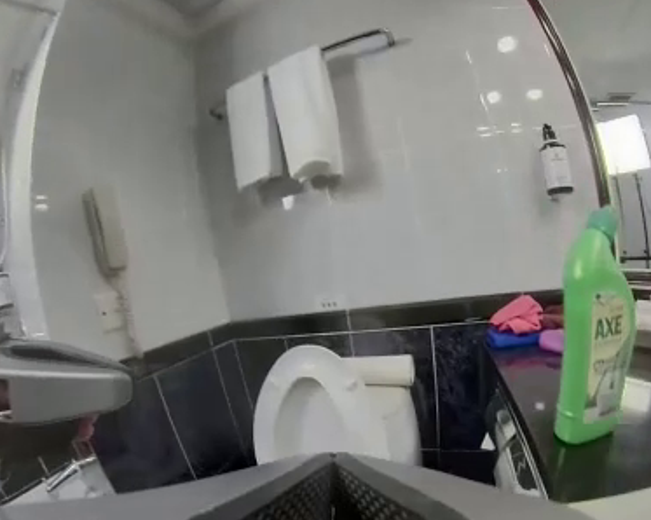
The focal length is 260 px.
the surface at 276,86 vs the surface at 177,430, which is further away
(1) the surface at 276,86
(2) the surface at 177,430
1
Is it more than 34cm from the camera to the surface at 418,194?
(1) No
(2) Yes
2
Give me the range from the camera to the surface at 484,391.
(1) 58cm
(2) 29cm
1
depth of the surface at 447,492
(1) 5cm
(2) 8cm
1
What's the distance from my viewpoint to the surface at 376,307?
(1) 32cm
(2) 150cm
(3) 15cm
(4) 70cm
4
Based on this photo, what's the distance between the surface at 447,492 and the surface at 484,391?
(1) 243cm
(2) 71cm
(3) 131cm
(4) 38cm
2
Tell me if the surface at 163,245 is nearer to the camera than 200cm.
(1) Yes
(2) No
1
